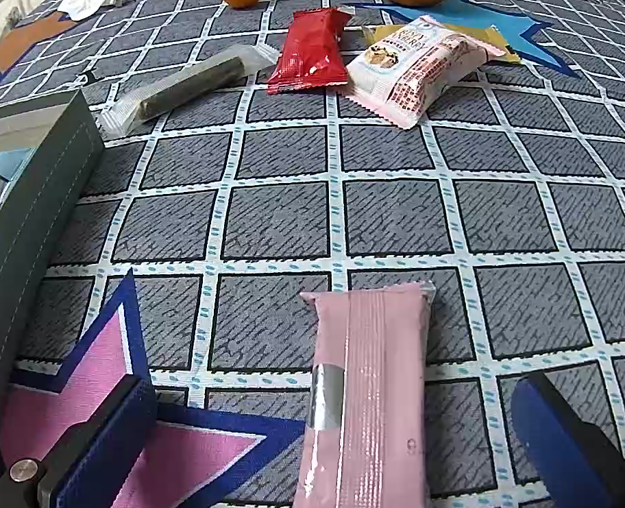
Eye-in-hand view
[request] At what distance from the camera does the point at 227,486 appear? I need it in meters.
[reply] about 0.095 m
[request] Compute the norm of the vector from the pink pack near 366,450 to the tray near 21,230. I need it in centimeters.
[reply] about 13.2 cm
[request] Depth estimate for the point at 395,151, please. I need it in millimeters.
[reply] about 168 mm
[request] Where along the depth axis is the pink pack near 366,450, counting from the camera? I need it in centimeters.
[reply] about 8.8 cm
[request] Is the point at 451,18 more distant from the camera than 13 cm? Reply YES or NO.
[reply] YES
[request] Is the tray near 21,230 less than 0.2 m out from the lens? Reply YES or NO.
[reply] YES
